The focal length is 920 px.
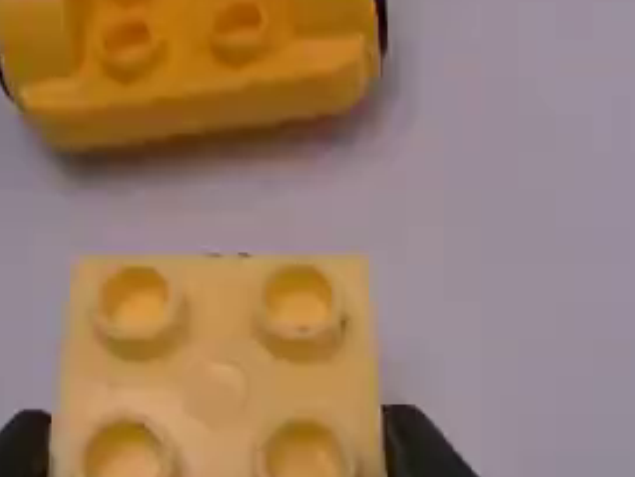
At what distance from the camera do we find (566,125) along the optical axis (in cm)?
14.3

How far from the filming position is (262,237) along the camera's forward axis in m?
0.137

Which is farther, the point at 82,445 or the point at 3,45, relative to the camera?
the point at 3,45

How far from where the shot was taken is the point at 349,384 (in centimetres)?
9.1

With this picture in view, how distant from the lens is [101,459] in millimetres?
87

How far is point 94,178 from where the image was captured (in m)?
0.145

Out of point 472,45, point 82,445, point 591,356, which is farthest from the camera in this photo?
point 472,45

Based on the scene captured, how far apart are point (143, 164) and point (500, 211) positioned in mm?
56

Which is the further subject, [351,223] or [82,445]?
[351,223]

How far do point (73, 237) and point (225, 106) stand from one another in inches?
1.26

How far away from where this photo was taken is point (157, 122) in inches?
5.19

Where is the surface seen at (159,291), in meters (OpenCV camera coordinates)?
(-0.017, 0.005, 0.096)

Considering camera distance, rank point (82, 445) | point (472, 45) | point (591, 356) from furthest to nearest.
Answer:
1. point (472, 45)
2. point (591, 356)
3. point (82, 445)

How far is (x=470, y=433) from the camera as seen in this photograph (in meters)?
0.120

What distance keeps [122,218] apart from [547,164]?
6.5cm

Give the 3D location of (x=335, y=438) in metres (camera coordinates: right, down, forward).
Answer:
(0.001, 0.018, 0.087)

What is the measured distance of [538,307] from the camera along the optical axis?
5.02 inches

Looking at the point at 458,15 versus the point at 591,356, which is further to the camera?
the point at 458,15

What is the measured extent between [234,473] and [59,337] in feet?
0.176

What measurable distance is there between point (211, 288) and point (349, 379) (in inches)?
0.66

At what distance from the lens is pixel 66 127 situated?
0.430ft

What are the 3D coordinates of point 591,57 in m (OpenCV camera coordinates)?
(0.044, -0.029, 0.150)
